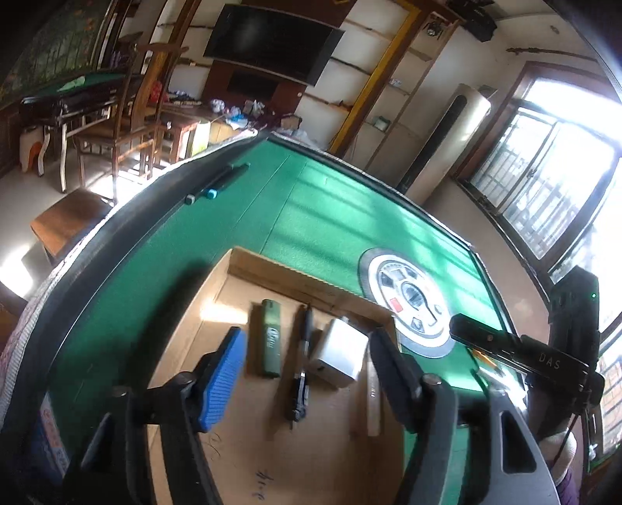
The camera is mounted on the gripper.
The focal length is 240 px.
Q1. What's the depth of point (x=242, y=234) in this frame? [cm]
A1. Approx. 31.0 centimetres.

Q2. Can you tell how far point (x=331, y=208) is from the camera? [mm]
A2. Approx. 468 millimetres.

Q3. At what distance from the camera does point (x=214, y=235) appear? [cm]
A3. Approx. 28.6 centimetres.

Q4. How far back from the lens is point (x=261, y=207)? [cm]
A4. Approx. 37.1 centimetres.

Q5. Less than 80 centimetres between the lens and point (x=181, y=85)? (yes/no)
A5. No.

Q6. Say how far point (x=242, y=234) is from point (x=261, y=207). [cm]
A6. Approx. 8.1 centimetres.

